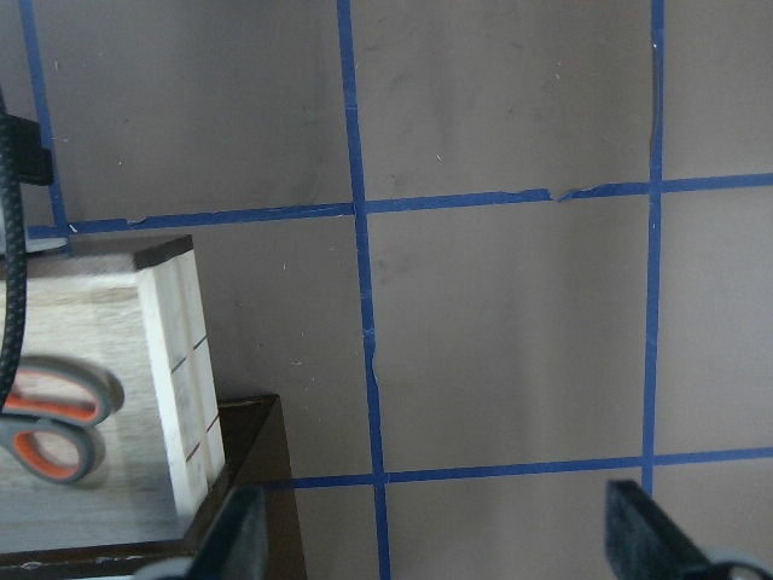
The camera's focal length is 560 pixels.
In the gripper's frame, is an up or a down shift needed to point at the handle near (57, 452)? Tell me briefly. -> It's down in the gripper's frame.
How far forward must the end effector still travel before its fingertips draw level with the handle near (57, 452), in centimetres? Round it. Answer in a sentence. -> Projected onto the approach axis, the distance from the fingertips to the handle near (57, 452) comes to 18 centimetres.
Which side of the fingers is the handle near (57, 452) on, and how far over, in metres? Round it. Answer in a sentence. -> For the fingers to line up with the handle near (57, 452), the hand should shift 0.22 metres left.
